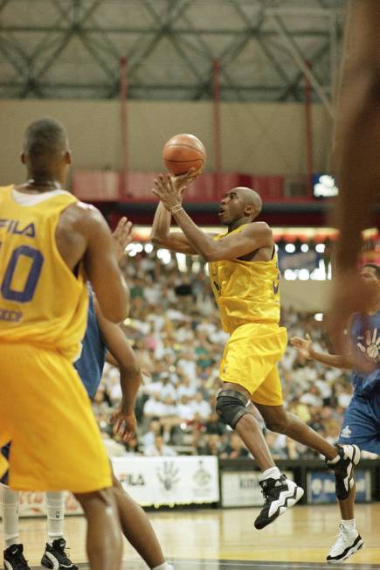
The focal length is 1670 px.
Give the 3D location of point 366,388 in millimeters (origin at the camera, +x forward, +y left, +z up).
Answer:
(12918, -1369, -803)

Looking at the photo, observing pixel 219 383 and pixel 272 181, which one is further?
pixel 272 181

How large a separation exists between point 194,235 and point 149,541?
12.1 ft

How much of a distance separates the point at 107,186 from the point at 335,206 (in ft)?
129

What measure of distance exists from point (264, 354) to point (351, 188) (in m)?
9.42

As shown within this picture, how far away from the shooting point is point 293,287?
42.4 m

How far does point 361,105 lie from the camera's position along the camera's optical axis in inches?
99.1

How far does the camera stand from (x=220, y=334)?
3526 cm

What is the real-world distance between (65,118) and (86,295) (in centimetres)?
3632

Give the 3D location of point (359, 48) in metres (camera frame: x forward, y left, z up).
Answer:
(2.51, -0.26, 0.36)

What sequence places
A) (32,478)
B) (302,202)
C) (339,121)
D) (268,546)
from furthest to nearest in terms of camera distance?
1. (302,202)
2. (268,546)
3. (32,478)
4. (339,121)

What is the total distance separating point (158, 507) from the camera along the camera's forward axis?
2273 cm

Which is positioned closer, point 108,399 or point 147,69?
point 108,399

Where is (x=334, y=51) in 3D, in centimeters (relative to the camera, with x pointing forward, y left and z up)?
(4210, -364, 591)

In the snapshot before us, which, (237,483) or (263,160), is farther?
(263,160)

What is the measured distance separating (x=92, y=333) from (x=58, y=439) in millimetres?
3827

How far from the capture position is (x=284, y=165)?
146 feet

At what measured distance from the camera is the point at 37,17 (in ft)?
142

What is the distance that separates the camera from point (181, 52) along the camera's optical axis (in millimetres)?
44948

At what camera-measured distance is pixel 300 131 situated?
44.6 meters

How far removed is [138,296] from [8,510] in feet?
87.0

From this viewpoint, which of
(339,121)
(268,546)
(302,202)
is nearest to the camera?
(339,121)

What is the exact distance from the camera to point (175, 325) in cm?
3567
